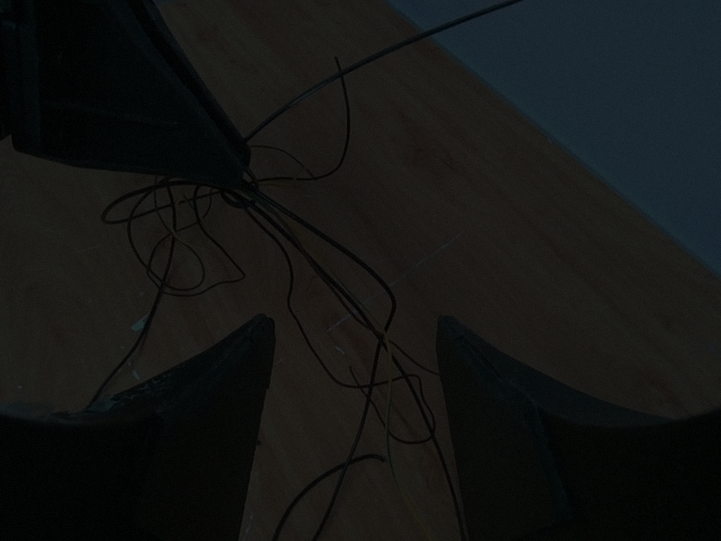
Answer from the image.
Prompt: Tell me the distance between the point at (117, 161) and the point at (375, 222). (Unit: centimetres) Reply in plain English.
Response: The distance separating the point at (117, 161) and the point at (375, 222) is roughly 26.6 centimeters.

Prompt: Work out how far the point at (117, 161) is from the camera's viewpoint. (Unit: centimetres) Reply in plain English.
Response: The distance between the lens and the point at (117, 161) is 18.3 centimeters.

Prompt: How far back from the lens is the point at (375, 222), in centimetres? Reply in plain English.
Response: Relative to the camera, the point at (375, 222) sits at a depth of 42.2 centimeters.

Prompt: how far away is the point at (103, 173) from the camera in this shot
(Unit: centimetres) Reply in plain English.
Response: The camera depth at the point at (103, 173) is 42.9 centimeters.

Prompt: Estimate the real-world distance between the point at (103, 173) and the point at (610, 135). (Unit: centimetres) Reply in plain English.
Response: A string stretched from the point at (103, 173) to the point at (610, 135) would measure 53.1 centimeters.

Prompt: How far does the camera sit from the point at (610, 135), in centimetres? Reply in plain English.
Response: The estimated depth of the point at (610, 135) from the camera is 47.3 centimeters.

